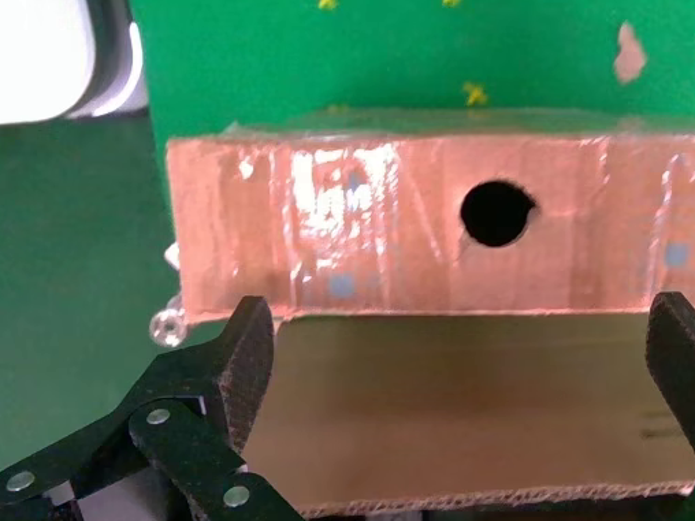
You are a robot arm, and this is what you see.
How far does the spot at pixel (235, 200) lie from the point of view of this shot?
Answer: 17.9 cm.
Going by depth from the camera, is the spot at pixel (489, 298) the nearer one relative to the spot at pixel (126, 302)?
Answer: Yes.
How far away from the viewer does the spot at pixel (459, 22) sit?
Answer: 32.6 cm.
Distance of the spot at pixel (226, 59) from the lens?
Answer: 35.3 cm.
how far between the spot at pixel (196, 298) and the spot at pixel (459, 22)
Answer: 22.6 cm.
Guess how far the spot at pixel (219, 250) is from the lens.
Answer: 18.3 cm.
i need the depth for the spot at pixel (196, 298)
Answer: 18.7 cm.
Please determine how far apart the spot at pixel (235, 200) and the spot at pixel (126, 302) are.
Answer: 27.8 cm.
